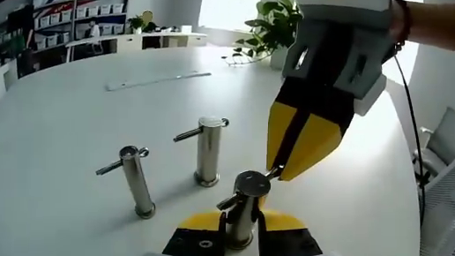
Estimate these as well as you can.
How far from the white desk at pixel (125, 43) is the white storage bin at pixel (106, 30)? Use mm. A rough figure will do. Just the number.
2401
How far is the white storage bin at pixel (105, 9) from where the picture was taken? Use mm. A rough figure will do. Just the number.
3043
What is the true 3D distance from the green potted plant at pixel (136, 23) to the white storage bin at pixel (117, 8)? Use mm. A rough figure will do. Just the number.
2068
